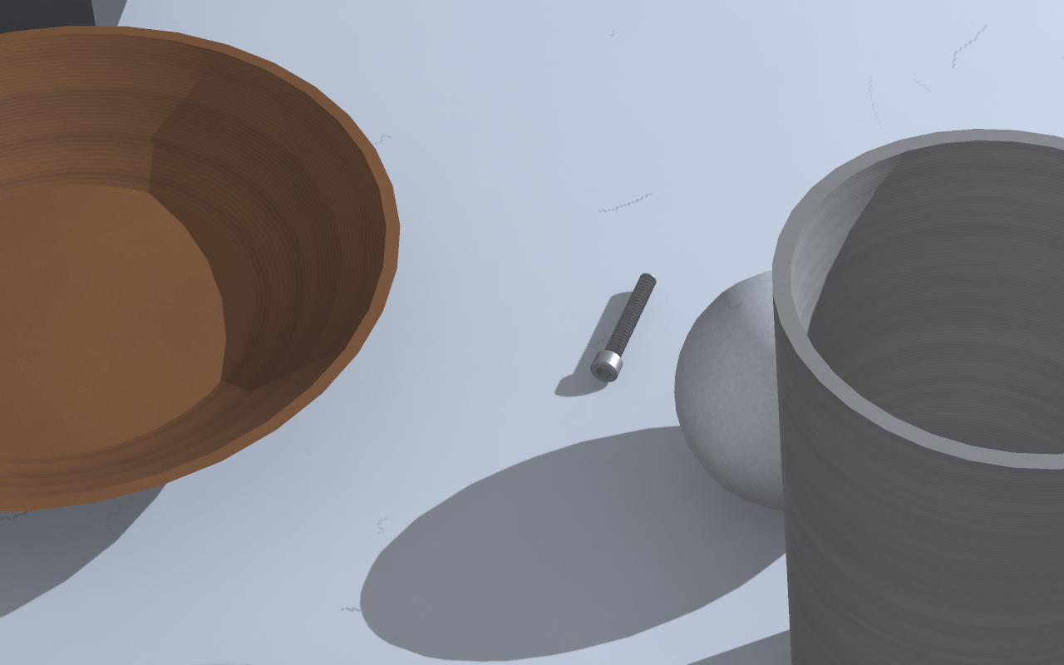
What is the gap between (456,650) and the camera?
484 millimetres

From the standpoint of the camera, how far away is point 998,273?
17.23 inches

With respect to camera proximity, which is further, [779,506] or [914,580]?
[779,506]

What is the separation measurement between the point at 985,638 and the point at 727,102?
0.22 metres

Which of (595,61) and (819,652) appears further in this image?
(595,61)

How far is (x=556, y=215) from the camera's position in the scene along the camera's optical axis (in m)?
0.57

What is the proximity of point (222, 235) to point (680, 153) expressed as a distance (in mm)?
110

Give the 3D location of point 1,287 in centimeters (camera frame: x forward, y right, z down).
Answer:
(55.0, -11.7, -1.0)

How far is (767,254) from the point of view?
56.3cm

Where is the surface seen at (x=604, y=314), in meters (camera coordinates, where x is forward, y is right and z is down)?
(0.549, 0.016, -0.004)

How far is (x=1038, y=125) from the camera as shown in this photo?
23.37 inches

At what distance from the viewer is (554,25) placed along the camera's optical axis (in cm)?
62.1

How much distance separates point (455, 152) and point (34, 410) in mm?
123

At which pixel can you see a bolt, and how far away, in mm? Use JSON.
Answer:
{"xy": [623, 332], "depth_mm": 539}

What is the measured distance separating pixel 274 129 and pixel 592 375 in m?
0.10

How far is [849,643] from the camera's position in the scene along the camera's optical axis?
0.42m

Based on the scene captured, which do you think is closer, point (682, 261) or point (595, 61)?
point (682, 261)

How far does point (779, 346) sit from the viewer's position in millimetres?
397
